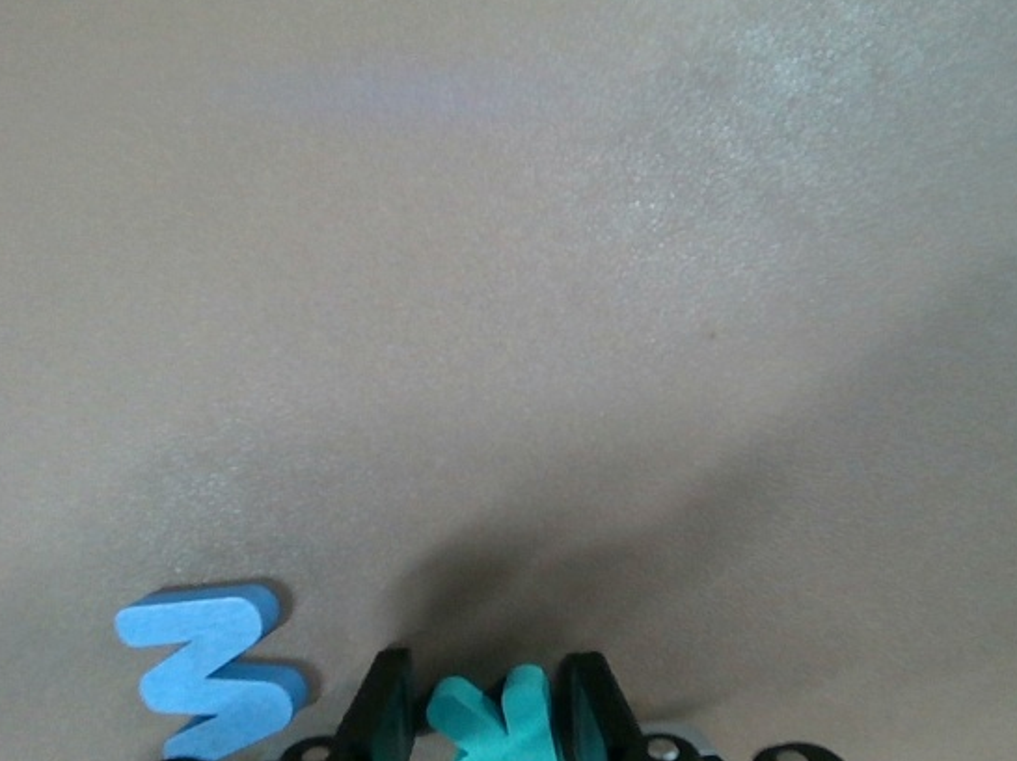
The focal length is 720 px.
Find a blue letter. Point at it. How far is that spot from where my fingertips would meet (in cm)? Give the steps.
Where the fingertips would meet: at (493, 685), depth ≈ 16.4 cm
Blue letter: at (241, 700), depth ≈ 15.0 cm
Forward = object depth − fingertip depth = 15.0 − 16.4 = -1.4 cm
Right of the fingertips ≈ -5.2 cm
Down from the fingertips ≈ -0.2 cm
Distance = √(forward² + right² + down²) = √((-1.4)² + (-5.2)² + (-0.2)²) = 5.4 cm
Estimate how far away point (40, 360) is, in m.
0.152
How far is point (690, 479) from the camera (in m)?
0.147
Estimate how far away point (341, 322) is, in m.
0.147
